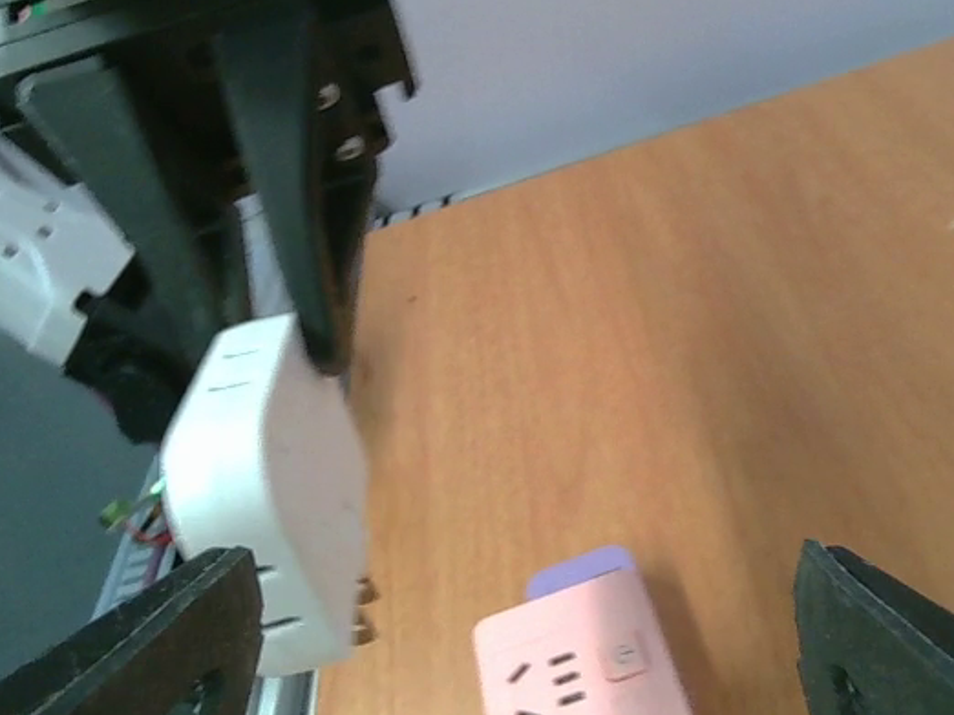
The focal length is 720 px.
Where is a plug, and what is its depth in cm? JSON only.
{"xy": [264, 469], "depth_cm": 11.4}
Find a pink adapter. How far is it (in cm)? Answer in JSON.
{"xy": [582, 684], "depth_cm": 21.7}
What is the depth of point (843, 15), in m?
0.595
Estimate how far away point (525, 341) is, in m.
0.466
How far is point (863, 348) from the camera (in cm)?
37.8
